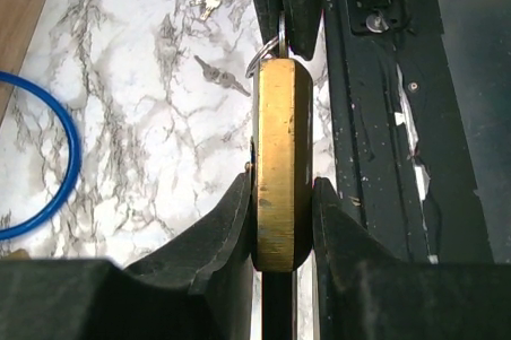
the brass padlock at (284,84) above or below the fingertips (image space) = above
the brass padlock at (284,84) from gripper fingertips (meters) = 0.055
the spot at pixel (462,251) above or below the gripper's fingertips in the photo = below
